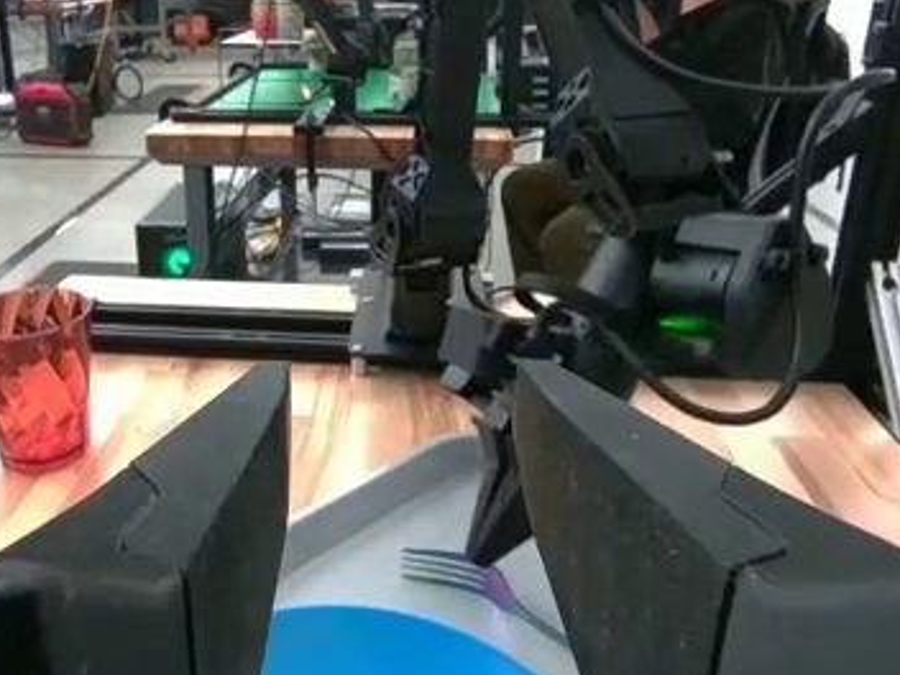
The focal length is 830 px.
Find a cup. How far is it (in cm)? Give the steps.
Location: (21, 325)
Edges: (25, 290), (25, 471)
Span in pixels = 471 - 290 = 181 px
Real span: about 13.3 cm
Distance = focal length * real span / span in pixels = 830 * 13.3 / 181 = 61.0 cm
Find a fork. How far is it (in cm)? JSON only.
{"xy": [443, 568], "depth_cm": 50.2}
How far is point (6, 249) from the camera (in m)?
3.533
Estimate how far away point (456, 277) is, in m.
0.764
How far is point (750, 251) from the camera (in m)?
0.388
